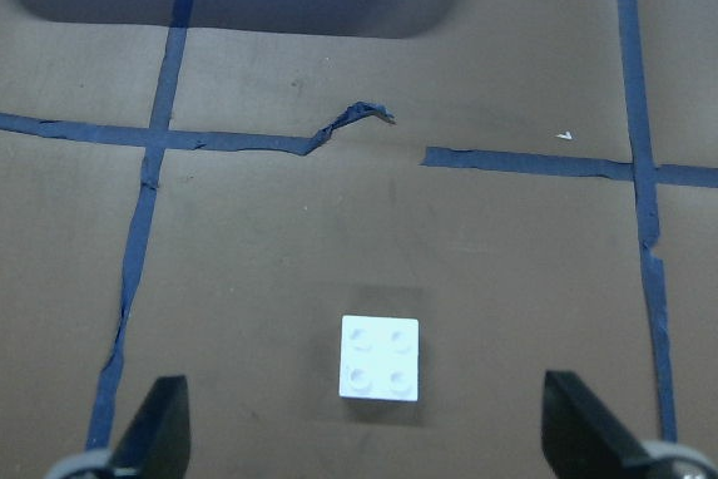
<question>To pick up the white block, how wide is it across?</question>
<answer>Looks like 3.1 centimeters.</answer>
